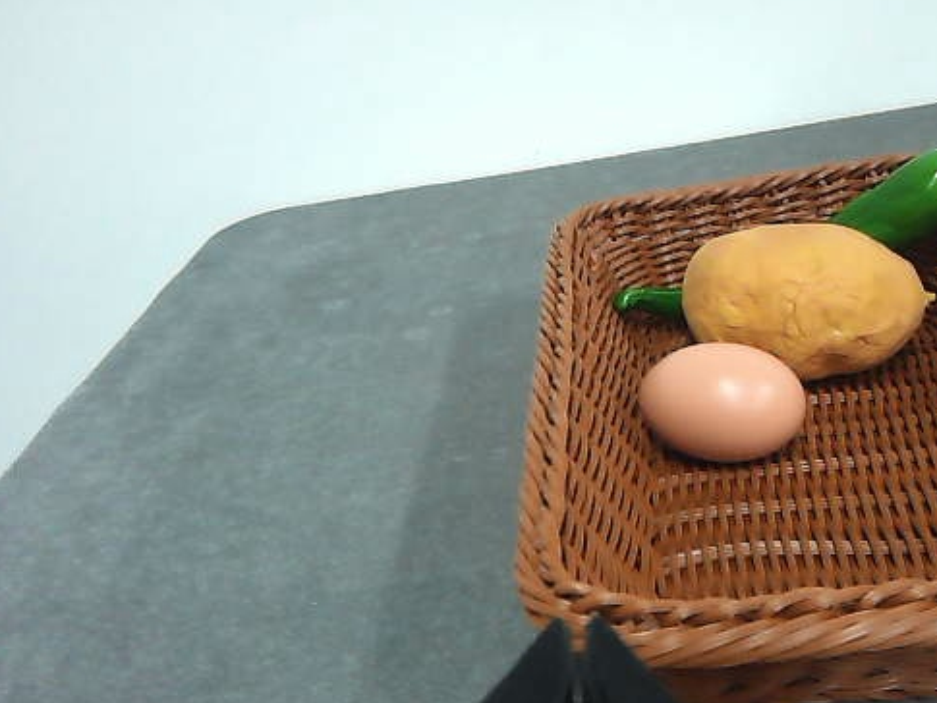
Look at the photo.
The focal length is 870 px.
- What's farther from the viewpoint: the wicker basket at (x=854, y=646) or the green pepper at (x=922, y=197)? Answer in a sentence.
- Depth comparison of the wicker basket at (x=854, y=646) and the green pepper at (x=922, y=197): the farther is the green pepper.
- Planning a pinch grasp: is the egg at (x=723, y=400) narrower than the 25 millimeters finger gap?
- Nope.
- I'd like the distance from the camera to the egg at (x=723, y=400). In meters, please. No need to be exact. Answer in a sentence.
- The range from the camera to the egg at (x=723, y=400) is 0.30 meters.
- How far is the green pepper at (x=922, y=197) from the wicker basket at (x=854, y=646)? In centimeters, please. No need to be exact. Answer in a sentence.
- Taking depth into account, the green pepper at (x=922, y=197) and the wicker basket at (x=854, y=646) are 24 centimeters apart.
